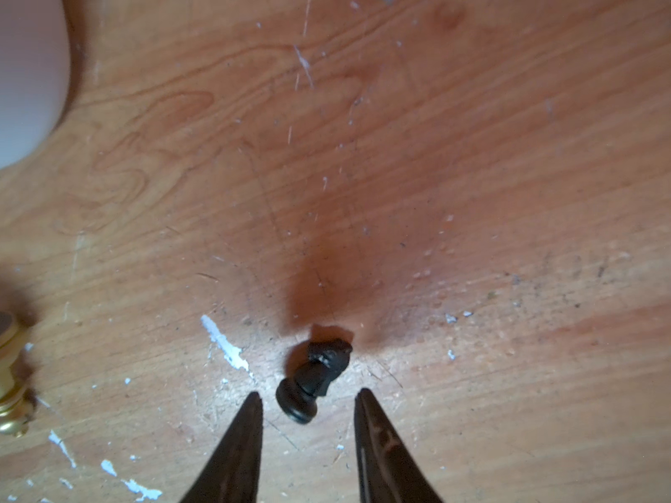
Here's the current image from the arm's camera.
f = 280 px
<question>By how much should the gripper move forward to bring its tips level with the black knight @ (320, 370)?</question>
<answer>1.5 cm.</answer>
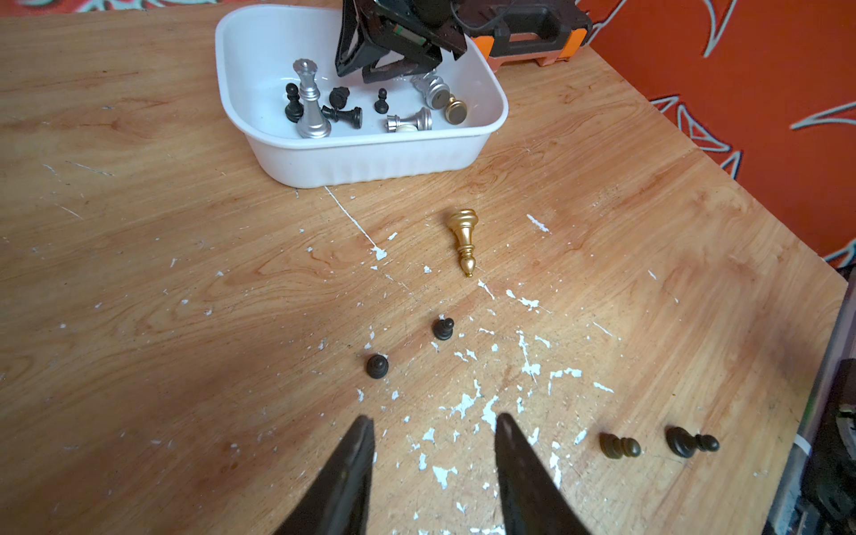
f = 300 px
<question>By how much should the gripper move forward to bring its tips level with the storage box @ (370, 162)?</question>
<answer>20.7 cm.</answer>
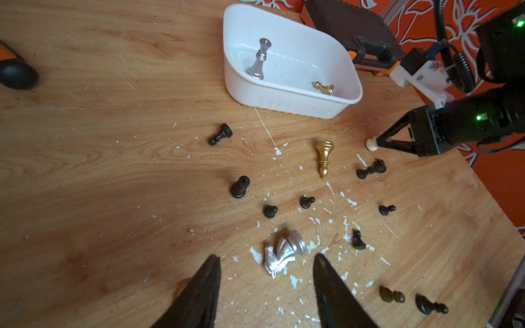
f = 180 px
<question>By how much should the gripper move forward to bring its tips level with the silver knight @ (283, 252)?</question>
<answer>8.1 cm.</answer>
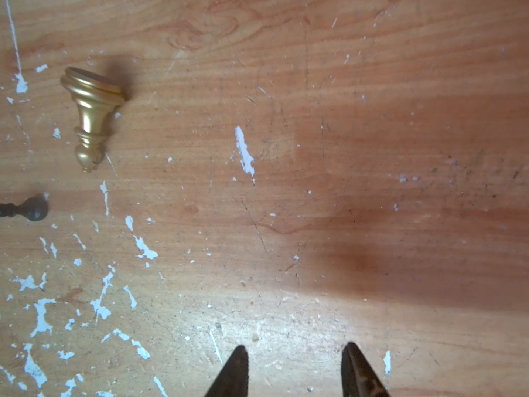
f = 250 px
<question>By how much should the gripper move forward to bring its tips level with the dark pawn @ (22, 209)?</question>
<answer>8.9 cm.</answer>
